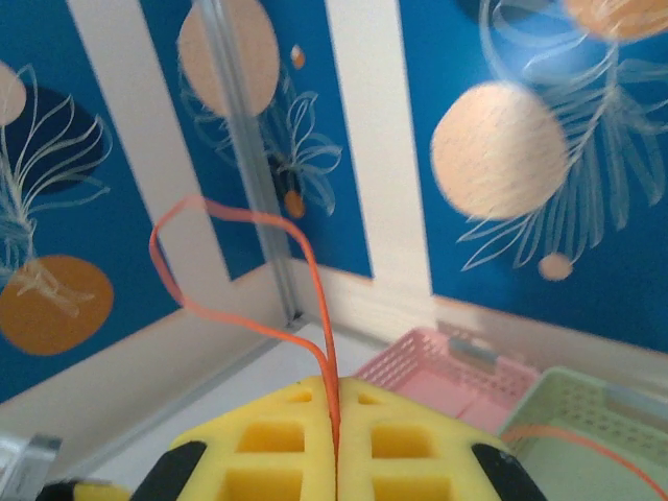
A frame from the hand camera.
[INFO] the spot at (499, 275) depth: 57 centimetres.
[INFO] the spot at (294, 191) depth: 82 centimetres.
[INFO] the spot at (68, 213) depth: 64 centimetres.
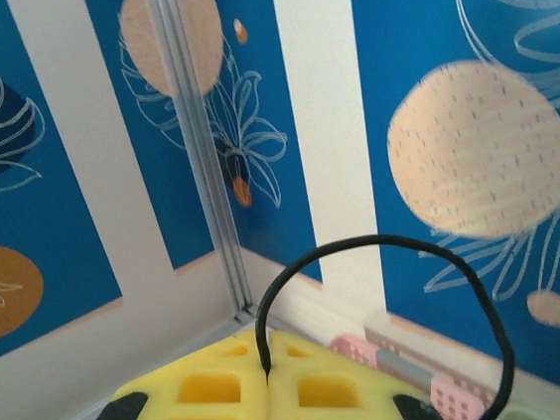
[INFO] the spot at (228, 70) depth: 62 centimetres.
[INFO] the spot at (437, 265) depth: 44 centimetres.
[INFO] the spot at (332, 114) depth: 48 centimetres.
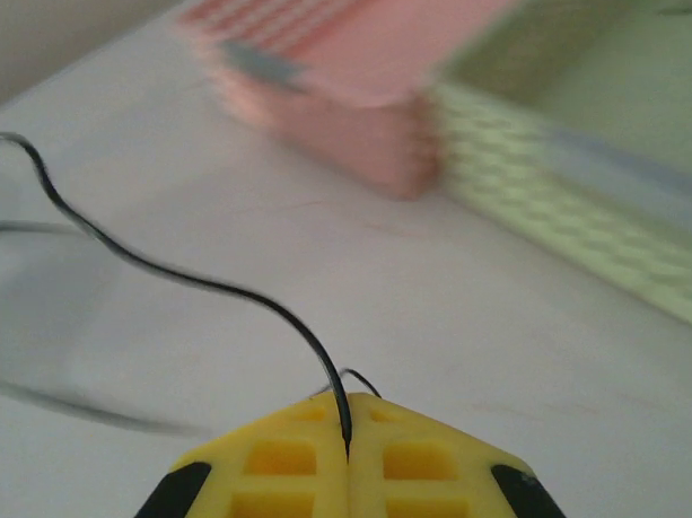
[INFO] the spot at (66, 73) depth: 49 centimetres.
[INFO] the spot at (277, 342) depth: 24 centimetres.
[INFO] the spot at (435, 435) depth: 7 centimetres.
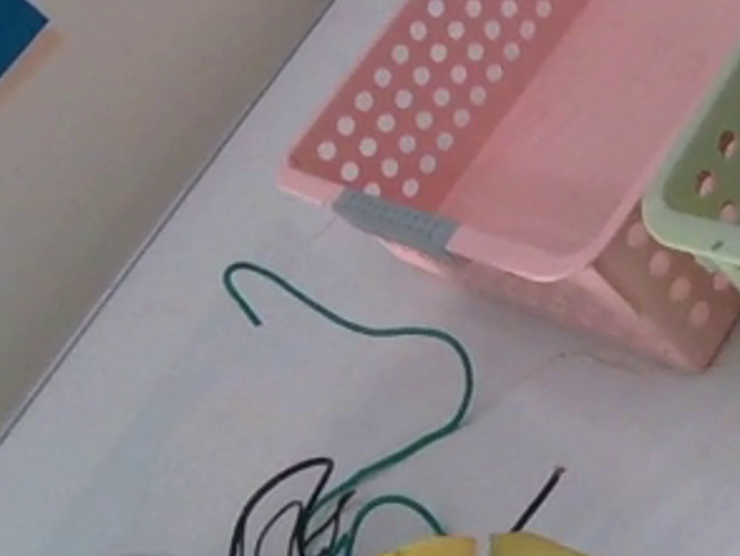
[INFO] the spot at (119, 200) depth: 80 centimetres.
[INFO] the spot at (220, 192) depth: 69 centimetres.
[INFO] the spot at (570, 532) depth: 33 centimetres.
